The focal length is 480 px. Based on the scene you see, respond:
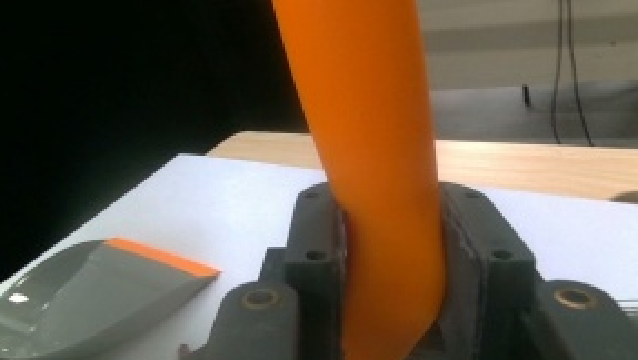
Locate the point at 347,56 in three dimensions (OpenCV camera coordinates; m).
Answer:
(0.005, -0.020, 0.078)

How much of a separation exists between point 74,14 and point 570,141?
1.41m

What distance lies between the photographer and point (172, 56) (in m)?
1.15

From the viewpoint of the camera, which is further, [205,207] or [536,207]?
[205,207]

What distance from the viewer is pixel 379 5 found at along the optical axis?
77 millimetres

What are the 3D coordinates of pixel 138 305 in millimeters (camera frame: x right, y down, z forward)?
(-149, 105, 406)

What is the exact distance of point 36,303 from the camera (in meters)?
0.45

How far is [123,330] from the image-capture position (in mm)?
368

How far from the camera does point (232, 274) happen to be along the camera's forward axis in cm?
40.6

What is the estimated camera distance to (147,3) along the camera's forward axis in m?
1.11

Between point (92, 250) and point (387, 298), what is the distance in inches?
19.05

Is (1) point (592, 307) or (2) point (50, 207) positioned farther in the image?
(2) point (50, 207)

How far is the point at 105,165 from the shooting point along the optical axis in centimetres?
103.0

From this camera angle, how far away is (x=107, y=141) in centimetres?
103.7

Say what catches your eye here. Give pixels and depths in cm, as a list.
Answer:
- dustpan [83, 296]: 44.8 cm

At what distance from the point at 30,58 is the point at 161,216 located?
59.8 centimetres

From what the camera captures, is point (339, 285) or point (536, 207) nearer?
point (339, 285)

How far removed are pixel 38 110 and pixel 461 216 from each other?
1.02 metres
